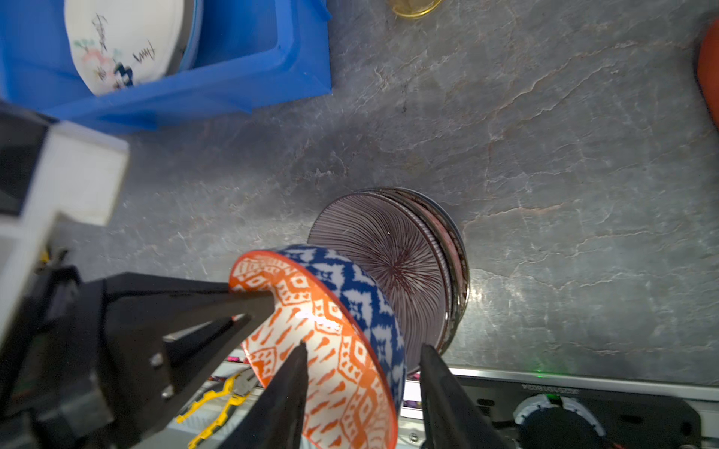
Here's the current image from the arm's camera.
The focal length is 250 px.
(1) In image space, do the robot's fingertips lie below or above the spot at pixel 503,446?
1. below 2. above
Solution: 2
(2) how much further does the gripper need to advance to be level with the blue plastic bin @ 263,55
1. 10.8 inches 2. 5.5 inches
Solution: 2
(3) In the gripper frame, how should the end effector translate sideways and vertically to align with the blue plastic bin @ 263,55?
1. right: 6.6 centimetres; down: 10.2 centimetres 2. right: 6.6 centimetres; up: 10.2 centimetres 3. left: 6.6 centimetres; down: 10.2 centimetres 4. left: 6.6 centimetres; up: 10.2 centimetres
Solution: 4
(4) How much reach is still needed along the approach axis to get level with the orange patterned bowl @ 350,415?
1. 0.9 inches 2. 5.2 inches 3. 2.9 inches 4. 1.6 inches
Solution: 1
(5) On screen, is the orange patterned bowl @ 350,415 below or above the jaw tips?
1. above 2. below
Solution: 2
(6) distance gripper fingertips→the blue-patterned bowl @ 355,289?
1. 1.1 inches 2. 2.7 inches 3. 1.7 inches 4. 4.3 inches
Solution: 1
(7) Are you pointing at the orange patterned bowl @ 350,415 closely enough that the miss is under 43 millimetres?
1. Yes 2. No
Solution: 2
